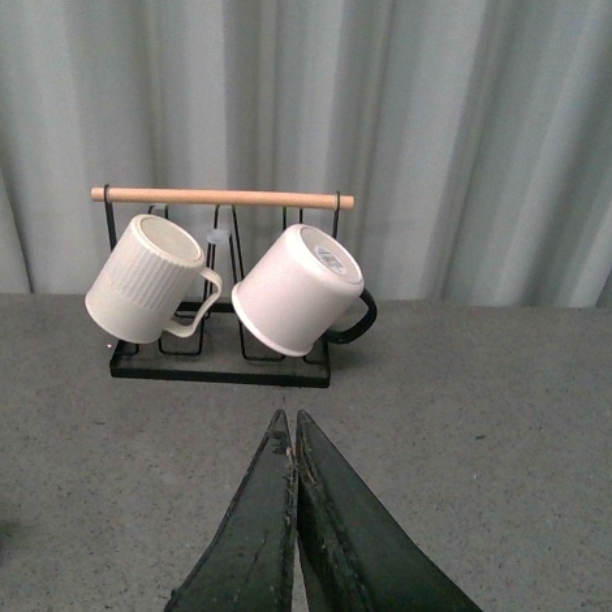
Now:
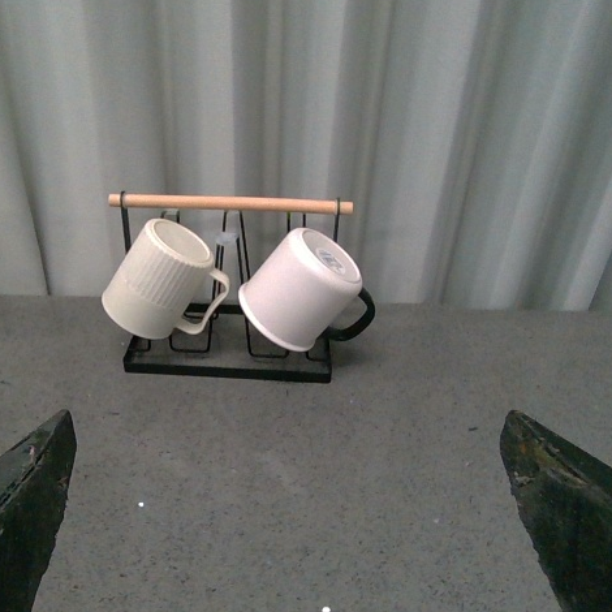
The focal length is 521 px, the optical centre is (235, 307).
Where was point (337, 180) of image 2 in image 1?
[336, 173]
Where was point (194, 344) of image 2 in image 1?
[185, 346]
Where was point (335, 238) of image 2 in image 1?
[334, 234]
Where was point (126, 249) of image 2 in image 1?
[111, 246]
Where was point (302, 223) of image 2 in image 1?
[299, 218]
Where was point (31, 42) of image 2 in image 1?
[6, 22]
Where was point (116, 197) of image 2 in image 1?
[100, 191]
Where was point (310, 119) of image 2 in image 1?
[307, 106]
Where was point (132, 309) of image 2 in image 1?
[117, 312]
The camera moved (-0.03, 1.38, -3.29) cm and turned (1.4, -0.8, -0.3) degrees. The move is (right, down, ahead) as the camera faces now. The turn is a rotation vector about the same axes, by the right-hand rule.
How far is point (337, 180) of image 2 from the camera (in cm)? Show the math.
Same point in image 1: (336, 173)
Lens distortion: small
Corrected for the turn = (336, 173) rotated by (-1.4, 0.8, 0.3) degrees = (344, 187)
Disparity in x = 344 - 337 = 7 px, too small to triangulate
Estimated depth ≈ 63.6 cm
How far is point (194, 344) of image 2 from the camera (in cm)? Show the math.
Same point in image 1: (185, 346)
Lens distortion: small
Corrected for the turn = (185, 346) rotated by (-1.4, 0.8, 0.3) degrees = (192, 359)
Disparity in y = 359 - 344 = 15 px
Pixels from centre = 359 - 307 = 52 px
Depth = (focal length * move down - pixels from centre * move ahead) / disparity = (521 * 1.38 - 52 * (-3.29)) / 15 = (718.98 - (-171.08)) / 15 = 890.06 / 15 = 59.3 cm
